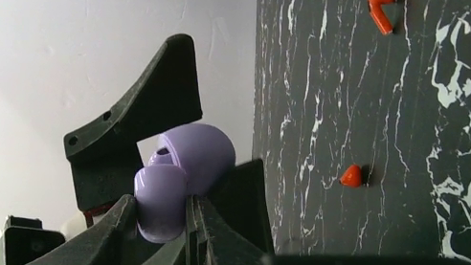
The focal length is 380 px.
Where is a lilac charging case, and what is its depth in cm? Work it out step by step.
Location: (194, 154)
Endpoints: (138, 226), (215, 127)
Apparent size = √((215 − 138)² + (226 − 127)²) = 125 px
Real size ≈ 5.1 cm
Depth = focal length × real size / apparent size = 380 × 5.1 / 125 = 15.5 cm
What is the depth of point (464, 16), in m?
0.167
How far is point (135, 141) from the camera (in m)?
0.262
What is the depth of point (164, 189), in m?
0.137
